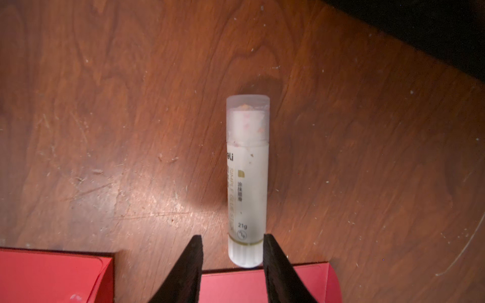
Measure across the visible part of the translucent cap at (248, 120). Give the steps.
Actual size ≈ 2.5 cm
Edge pixels: (226, 120), (269, 120)
Size in the image = 269 − 226 = 43 px
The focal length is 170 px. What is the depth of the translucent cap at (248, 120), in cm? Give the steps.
Distance from the camera = focal length × actual size / size in the image = 170 × 2.5 / 43 = 9.9 cm
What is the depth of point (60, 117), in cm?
10.8
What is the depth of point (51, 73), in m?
0.10
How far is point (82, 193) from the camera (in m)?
0.12
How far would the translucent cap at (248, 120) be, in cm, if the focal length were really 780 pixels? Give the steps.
Distance from the camera = focal length × actual size / size in the image = 780 × 2.5 / 43 = 45.3 cm
